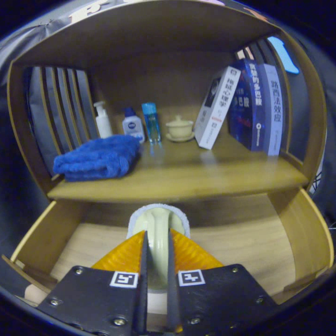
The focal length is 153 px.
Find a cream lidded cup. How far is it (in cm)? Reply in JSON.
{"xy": [180, 128], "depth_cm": 39.6}
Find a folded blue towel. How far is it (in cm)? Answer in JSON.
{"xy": [98, 158], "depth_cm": 27.8}
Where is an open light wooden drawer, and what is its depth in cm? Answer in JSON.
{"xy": [271, 252], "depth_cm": 19.3}
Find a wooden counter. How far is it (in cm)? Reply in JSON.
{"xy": [182, 180], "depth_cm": 25.7}
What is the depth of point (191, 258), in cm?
9.0
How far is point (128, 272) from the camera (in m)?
0.07
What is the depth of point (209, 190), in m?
0.22
